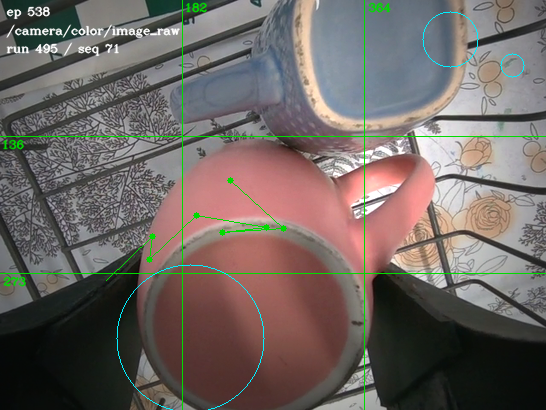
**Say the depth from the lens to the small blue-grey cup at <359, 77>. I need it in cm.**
around 9.3 cm

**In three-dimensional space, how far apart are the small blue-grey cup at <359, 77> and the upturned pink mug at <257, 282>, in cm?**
around 5.8 cm

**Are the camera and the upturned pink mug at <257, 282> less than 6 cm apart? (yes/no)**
no

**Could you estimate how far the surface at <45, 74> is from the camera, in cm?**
around 19.5 cm

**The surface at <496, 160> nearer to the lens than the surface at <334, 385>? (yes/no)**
no

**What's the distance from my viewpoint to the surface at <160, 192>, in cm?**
around 21.0 cm

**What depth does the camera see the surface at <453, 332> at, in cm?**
around 7.4 cm

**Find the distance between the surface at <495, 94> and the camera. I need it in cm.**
around 20.6 cm

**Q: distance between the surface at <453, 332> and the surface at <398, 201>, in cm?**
around 5.0 cm

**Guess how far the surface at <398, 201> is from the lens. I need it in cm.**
around 11.6 cm

